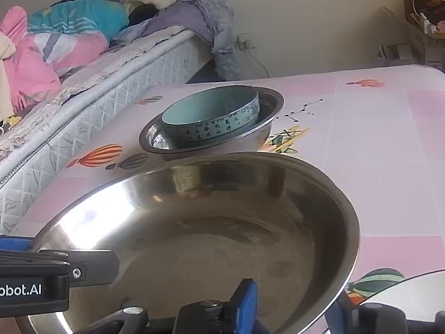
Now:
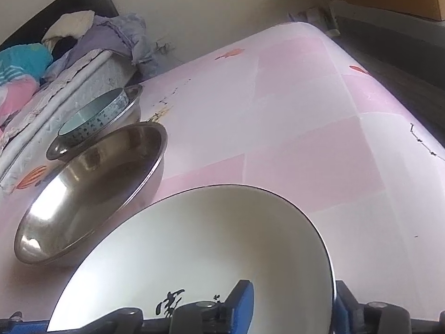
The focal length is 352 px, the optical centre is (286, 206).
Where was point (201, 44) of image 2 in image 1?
[283, 50]
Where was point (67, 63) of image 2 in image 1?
[144, 31]
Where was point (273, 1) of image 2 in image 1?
[367, 27]
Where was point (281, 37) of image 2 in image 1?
[425, 83]
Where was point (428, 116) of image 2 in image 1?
out of view
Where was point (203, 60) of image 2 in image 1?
[331, 80]
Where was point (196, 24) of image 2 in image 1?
[283, 29]
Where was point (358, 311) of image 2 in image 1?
on the gripper
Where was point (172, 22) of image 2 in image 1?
[260, 20]
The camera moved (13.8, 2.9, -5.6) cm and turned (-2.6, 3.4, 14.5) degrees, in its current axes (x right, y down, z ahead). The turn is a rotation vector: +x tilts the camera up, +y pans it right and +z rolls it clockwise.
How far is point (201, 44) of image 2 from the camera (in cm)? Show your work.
Same point in image 1: (283, 50)
Lens distortion: too large to triangulate
Estimated depth ~ 180.6 cm
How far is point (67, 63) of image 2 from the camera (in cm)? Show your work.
Same point in image 1: (144, 31)
Lens distortion: too large to triangulate
Estimated depth ~ 133.7 cm
